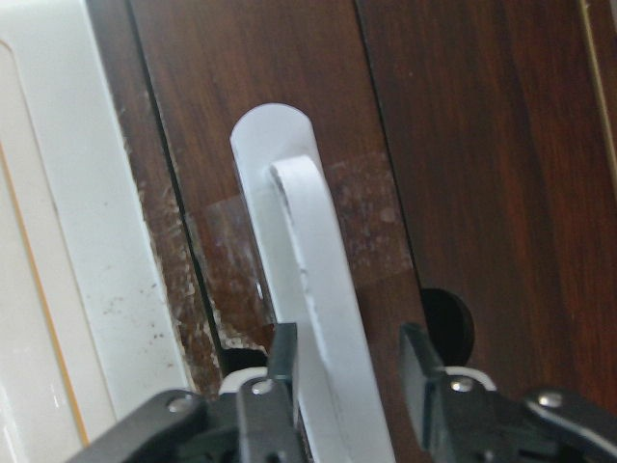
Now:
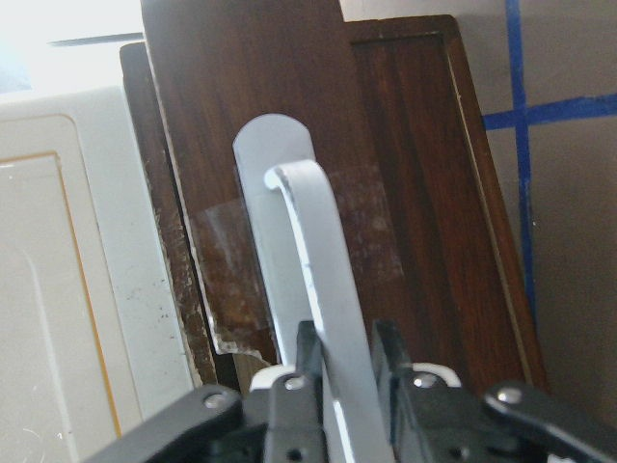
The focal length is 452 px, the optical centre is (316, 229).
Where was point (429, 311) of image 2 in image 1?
[531, 322]
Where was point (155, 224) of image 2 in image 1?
[139, 205]
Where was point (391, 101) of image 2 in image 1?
[486, 13]
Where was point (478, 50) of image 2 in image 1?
out of view
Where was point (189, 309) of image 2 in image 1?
[192, 328]
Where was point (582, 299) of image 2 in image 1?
out of view
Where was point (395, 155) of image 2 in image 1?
[490, 97]
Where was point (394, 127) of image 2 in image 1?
[490, 54]
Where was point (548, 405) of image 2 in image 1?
on the gripper
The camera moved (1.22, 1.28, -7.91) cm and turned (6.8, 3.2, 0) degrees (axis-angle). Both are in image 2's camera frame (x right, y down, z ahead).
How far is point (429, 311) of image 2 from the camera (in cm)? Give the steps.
In image 1: (531, 322)
Lens distortion: small
Without the rotation = (531, 322) rotated by (-6.8, -3.2, 0) degrees = (507, 376)
Parallax in x = 507 - 429 = 78 px
Pixels from centre = 507 - 316 = 191 px
Depth = (focal length × move right - pixels from centre × move ahead) / parallax = (452 × 1.22 - 191 × (-7.91)) / 78 = (551.44 - (-1510.81)) / 78 = 2062.25 / 78 = 26.4 cm
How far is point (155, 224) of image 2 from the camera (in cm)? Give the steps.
In image 1: (139, 205)
Lens distortion: small
Without the rotation = (139, 205) rotated by (-6.8, -3.2, 0) degrees = (109, 259)
Parallax in x = 109 - 155 = -46 px
Pixels from centre = 109 - 316 = -207 px
Depth = (focal length × move right - pixels from centre × move ahead) / parallax = (452 × 1.22 - (-207) × (-7.91)) / (-46) = (551.44 - 1637.37) / (-46) = -1085.93 / (-46) = 23.6 cm
